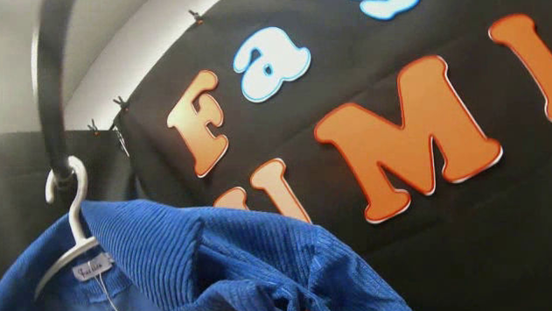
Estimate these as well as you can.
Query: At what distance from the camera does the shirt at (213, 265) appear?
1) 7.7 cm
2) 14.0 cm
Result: 2)
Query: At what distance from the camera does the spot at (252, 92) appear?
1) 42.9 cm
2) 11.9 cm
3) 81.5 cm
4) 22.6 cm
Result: 3)
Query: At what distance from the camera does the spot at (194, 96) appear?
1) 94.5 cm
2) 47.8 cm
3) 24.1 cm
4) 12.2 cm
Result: 1)
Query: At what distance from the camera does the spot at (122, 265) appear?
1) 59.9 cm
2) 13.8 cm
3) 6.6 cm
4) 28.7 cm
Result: 2)
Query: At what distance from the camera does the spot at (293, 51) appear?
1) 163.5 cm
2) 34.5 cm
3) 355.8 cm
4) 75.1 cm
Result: 4)
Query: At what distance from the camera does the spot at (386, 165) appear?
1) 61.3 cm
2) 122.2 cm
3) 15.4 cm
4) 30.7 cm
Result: 1)
